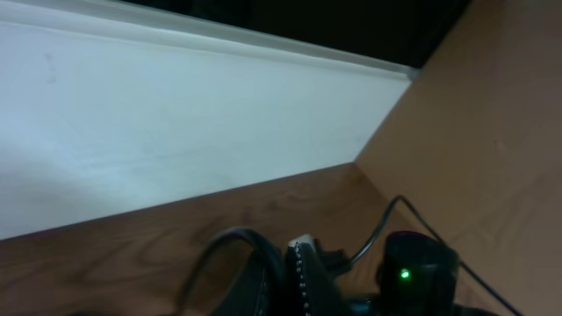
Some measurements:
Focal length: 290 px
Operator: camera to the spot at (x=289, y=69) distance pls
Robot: approximately 540 mm
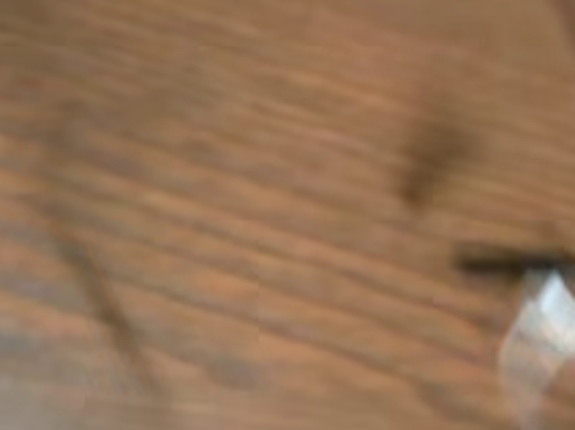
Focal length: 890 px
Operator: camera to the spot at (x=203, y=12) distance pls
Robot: approximately 299 mm
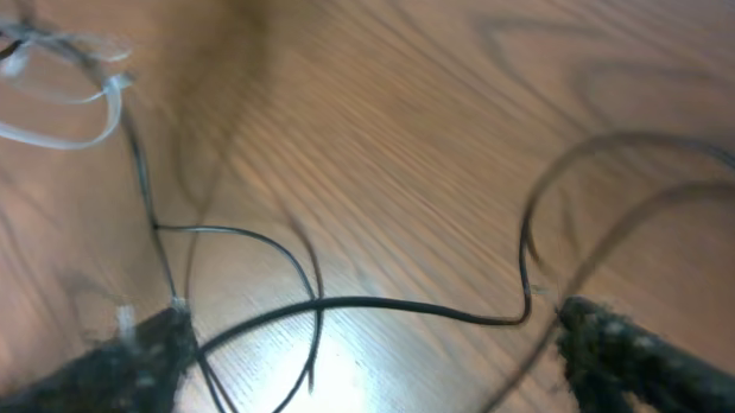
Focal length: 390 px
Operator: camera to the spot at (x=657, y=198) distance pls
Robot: approximately 280 mm
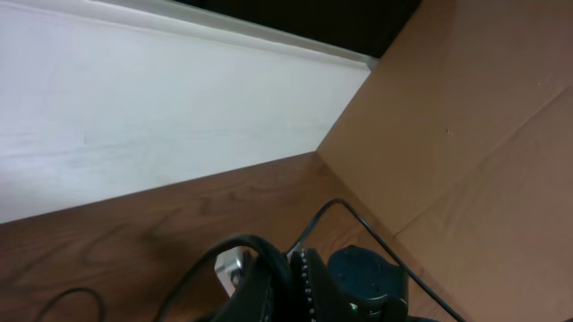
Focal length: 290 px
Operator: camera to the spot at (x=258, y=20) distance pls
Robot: approximately 547 mm
